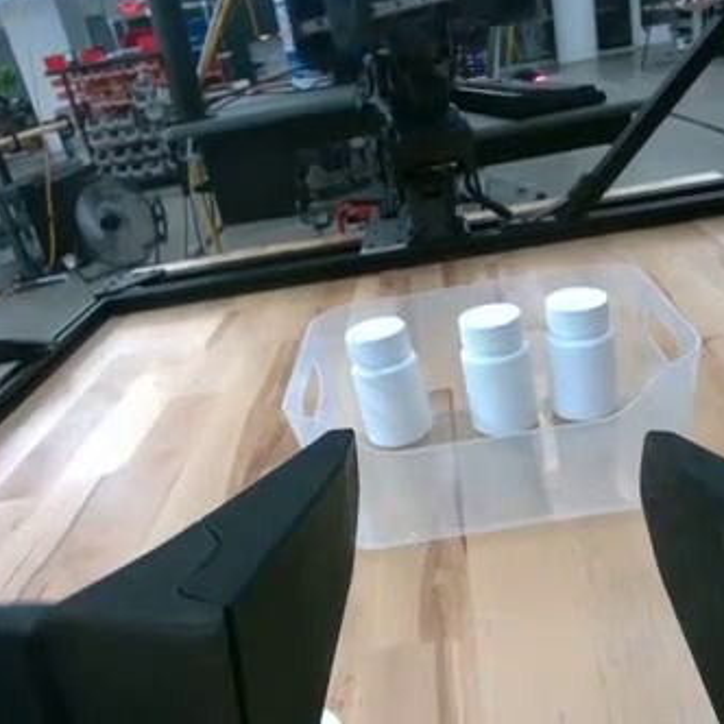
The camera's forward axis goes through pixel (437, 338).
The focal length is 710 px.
Compute the offset of the bottle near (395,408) from the fingertips (where they meet when closed) in the camera frame, x right, y down, z forward, in inches.
[-1.4, 0.9, 12.6]
